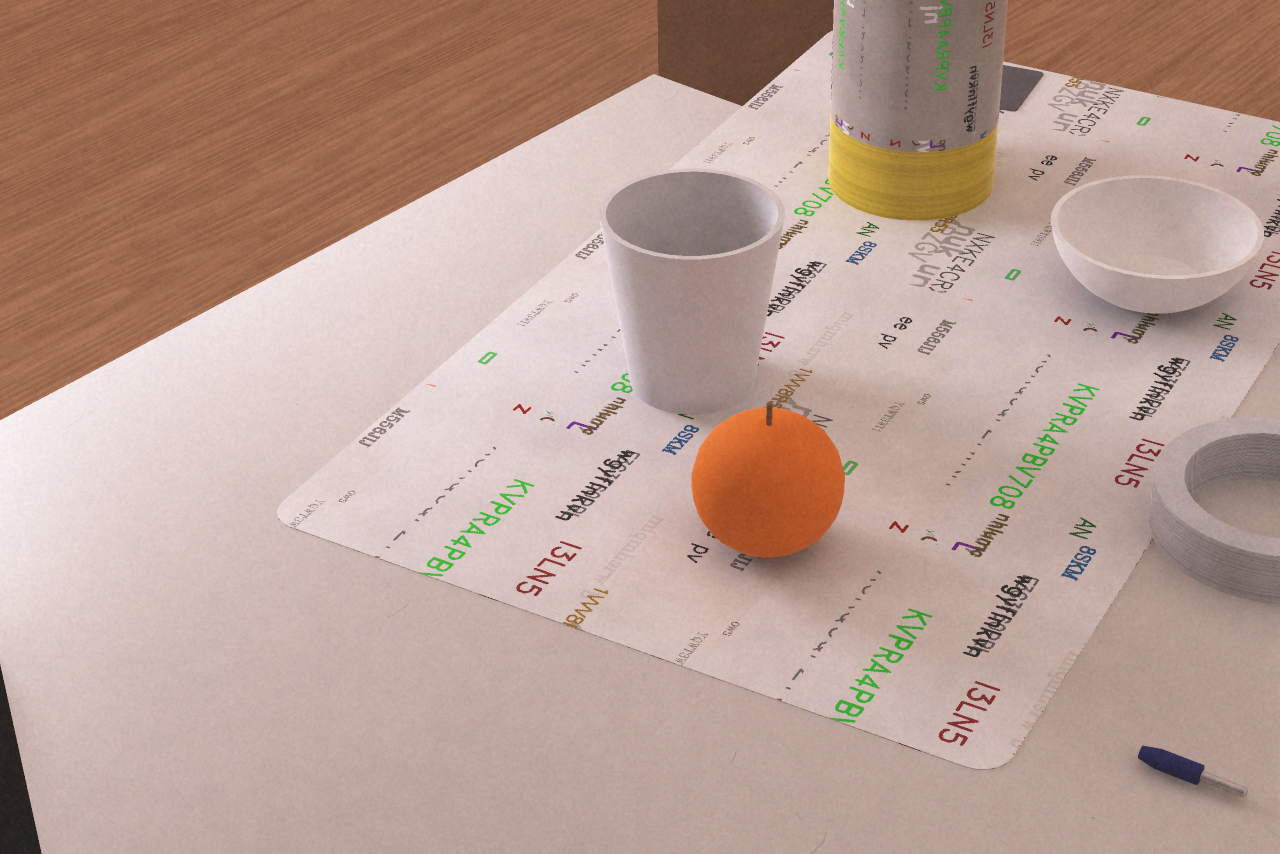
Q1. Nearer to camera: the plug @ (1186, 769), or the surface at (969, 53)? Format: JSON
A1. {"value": "plug @ (1186, 769)"}

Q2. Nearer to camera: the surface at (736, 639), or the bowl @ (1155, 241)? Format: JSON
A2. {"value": "surface at (736, 639)"}

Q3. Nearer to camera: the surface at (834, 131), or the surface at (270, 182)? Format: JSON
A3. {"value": "surface at (834, 131)"}

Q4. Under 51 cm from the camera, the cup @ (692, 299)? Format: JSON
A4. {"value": false}

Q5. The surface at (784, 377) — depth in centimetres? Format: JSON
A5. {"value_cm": 111}

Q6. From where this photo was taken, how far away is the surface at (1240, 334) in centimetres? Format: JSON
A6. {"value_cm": 113}

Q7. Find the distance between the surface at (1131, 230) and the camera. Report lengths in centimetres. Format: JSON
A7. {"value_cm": 119}

